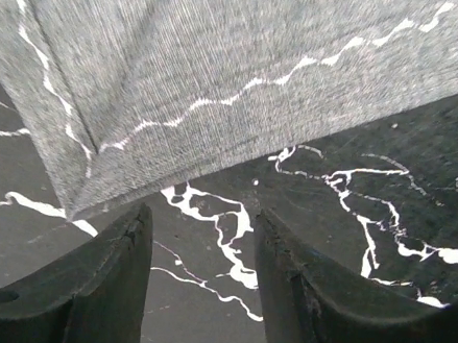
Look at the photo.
Prompt: Along the approach vector, what's the offset from the TCP to the cloth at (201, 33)?
(a) 0.010 m (b) 0.073 m (c) 0.019 m (d) 0.037 m
Response: b

Prompt: Are the gripper and the cloth aligned to within 0.007 m?
(a) No (b) Yes
Response: a

